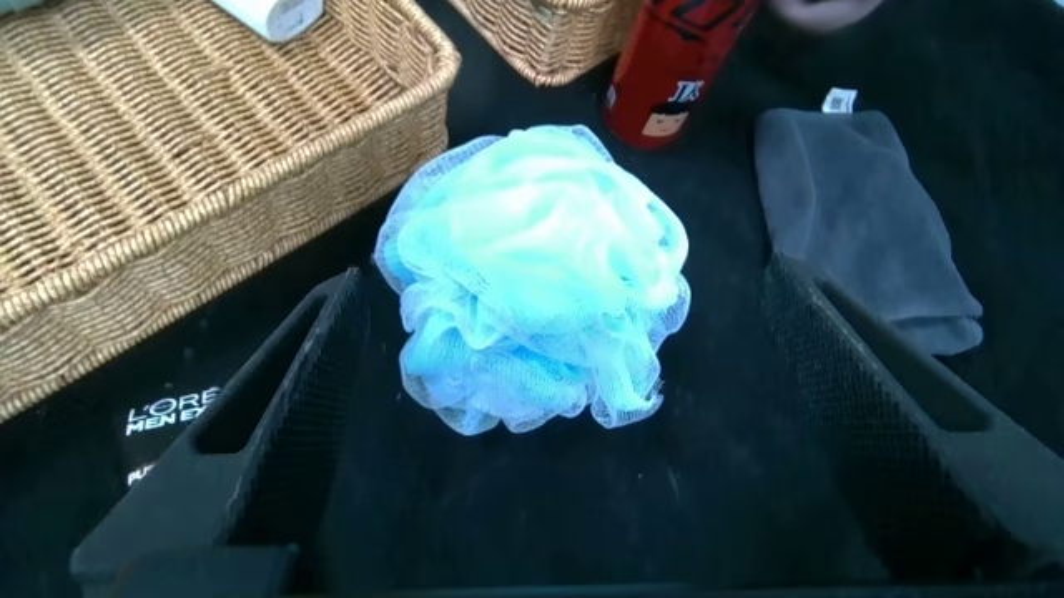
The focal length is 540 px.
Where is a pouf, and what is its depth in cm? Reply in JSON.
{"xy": [532, 274], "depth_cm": 20.3}
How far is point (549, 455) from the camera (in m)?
0.270
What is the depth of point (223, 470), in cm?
7.1
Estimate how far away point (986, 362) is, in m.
0.335
